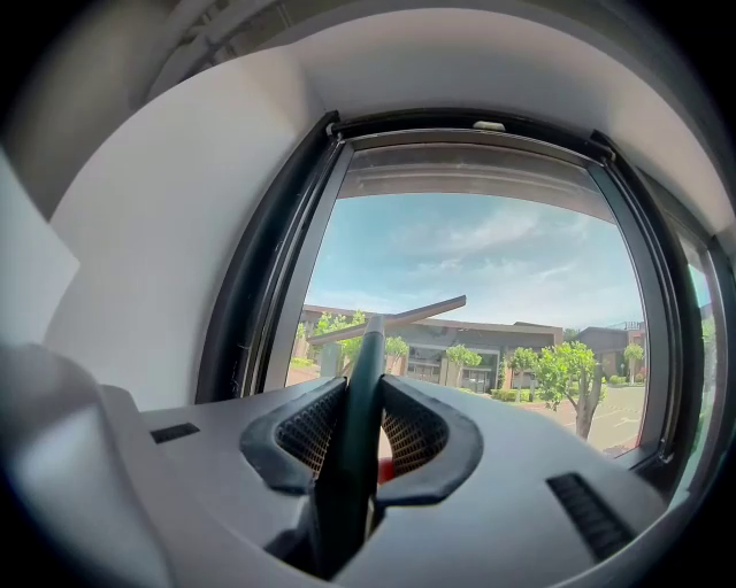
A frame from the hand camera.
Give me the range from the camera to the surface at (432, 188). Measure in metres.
Approx. 0.35 metres.
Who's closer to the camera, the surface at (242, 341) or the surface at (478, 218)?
The surface at (242, 341).
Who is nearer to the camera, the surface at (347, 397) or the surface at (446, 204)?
The surface at (347, 397).
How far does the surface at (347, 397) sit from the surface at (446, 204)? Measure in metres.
Approx. 0.39 metres.
